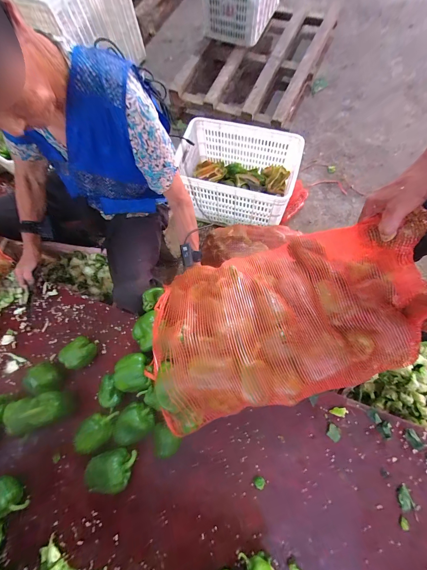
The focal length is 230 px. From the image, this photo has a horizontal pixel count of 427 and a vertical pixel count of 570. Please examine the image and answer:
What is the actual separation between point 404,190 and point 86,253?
3.188 feet

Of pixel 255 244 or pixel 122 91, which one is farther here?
pixel 255 244

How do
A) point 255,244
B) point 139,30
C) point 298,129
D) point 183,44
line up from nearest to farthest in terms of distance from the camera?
point 255,244 → point 298,129 → point 139,30 → point 183,44

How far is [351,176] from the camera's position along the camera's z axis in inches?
49.47

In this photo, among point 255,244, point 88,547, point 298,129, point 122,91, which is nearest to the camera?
point 122,91

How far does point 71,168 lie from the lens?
0.631 m

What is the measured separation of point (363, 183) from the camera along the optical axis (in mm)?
1233

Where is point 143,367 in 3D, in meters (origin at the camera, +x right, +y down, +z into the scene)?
(-0.185, 0.220, 0.614)

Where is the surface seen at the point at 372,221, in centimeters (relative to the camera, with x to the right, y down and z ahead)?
(31.1, -12.1, 45.6)

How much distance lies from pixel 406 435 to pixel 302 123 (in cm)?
154.7

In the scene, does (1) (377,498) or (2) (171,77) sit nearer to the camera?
(1) (377,498)

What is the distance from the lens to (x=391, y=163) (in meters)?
1.236

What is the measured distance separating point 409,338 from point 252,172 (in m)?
1.002

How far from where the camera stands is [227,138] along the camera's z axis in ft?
3.702

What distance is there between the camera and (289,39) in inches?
56.76

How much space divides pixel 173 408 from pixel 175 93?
1.655 meters

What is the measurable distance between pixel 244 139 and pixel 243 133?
3.2cm

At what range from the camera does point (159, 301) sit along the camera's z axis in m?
0.646

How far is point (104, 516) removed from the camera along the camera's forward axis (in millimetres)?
573

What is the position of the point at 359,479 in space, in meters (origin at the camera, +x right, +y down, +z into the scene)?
(0.371, 0.495, 0.569)

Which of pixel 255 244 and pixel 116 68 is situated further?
pixel 255 244

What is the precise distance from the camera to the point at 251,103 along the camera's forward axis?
52.65 inches

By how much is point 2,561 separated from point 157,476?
0.412 metres
